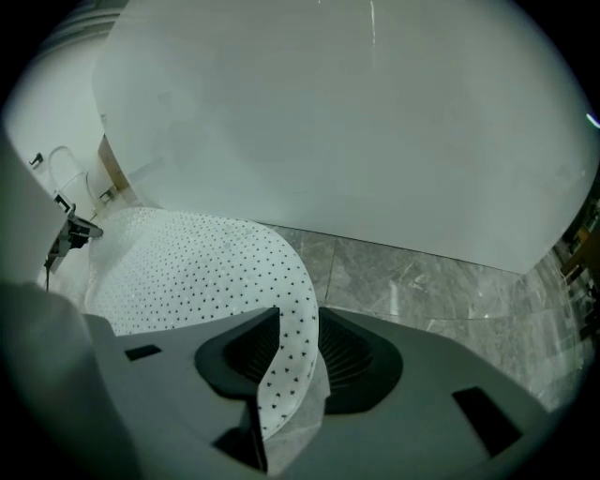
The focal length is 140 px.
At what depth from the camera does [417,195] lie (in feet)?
0.470

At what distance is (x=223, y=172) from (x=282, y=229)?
13.9cm

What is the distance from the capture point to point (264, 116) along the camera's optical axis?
13.2 centimetres

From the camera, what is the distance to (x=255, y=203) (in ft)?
0.769

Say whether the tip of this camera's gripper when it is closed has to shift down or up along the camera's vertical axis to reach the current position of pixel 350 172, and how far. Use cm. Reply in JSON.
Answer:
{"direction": "up", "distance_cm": 13.0}

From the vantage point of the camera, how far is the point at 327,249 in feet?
0.737

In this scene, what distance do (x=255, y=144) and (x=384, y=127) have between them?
151 millimetres

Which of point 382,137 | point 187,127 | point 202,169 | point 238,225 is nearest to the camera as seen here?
point 382,137

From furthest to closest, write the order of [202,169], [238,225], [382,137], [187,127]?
[238,225] → [202,169] → [187,127] → [382,137]

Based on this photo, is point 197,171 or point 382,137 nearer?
point 382,137

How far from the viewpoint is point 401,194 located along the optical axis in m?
0.151

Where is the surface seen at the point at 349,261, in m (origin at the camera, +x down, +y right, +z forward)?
(0.037, 0.080, 0.212)

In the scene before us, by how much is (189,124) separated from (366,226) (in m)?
0.316

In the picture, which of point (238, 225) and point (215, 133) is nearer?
point (215, 133)

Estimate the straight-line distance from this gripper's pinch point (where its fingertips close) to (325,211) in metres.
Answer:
0.143

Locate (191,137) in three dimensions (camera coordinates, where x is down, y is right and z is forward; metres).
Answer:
(-0.159, -0.169, 0.166)

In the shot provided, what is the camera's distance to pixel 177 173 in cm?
23.0

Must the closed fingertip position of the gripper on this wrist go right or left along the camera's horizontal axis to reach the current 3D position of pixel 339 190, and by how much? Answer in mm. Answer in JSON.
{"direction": "right", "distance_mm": 62}

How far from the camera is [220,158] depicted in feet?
0.611

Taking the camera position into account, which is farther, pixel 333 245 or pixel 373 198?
pixel 333 245

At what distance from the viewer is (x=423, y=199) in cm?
14.3

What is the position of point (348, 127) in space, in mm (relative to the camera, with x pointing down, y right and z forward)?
(-112, 52, 120)

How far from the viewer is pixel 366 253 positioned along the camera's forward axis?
0.712 feet

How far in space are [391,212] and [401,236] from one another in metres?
0.054

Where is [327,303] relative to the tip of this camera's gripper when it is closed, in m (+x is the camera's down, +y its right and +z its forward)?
(0.034, 0.046, 0.067)

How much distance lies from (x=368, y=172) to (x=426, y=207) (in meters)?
0.095

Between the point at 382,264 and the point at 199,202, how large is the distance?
0.383 metres
